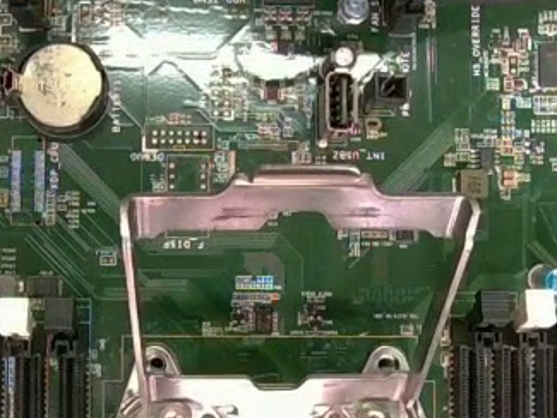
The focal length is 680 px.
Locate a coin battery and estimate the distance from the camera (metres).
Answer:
[62,88], 0.158 metres

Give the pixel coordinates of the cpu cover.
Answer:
(300, 197)

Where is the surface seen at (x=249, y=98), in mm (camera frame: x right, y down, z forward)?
(-7, -27, 168)

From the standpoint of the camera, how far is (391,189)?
0.17 m

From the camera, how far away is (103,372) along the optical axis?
15.7cm

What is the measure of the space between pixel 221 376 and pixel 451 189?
0.237 ft

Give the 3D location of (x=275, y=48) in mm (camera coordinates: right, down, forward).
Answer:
(-1, -39, 171)

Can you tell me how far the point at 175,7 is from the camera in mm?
169

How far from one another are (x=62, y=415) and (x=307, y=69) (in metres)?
0.10

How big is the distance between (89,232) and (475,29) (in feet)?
0.35

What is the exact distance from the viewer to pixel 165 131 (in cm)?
16.5

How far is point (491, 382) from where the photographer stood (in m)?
0.16

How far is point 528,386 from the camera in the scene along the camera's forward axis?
0.537 ft

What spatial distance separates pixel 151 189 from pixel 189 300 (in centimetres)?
2.8

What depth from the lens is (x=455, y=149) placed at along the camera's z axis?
0.17 m

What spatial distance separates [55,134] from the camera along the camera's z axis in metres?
0.16
